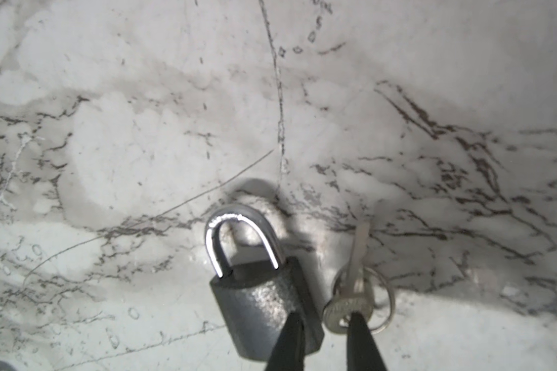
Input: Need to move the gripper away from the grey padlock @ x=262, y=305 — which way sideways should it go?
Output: right
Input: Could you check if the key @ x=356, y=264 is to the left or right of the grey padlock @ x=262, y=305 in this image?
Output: right
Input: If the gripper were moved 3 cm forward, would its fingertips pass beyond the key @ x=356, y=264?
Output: yes
